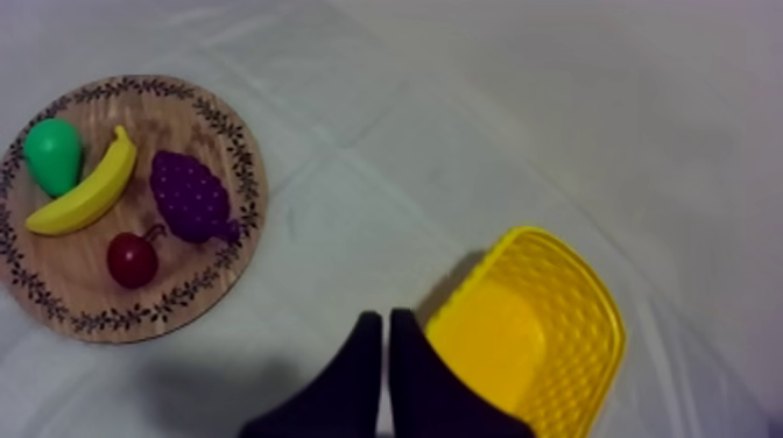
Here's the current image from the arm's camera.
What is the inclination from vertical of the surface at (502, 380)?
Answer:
About 88 deg.
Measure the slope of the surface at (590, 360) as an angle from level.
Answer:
About 72 deg.
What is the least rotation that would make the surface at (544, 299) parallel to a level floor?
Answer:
About 80 deg.
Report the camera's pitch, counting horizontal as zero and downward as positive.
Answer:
About 57 deg.
